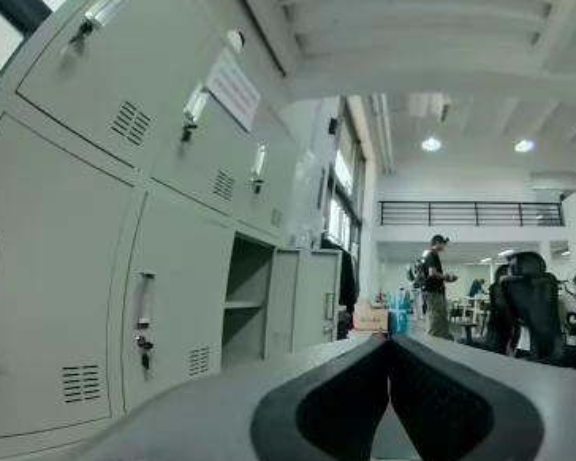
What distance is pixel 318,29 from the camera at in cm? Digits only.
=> 141.3
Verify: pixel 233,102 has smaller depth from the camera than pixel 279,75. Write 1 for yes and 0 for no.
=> 1
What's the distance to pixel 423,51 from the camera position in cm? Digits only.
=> 122.7
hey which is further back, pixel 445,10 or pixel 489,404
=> pixel 445,10
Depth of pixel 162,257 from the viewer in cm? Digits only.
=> 52.1
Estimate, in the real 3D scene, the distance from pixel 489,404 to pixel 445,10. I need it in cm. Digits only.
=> 188.2
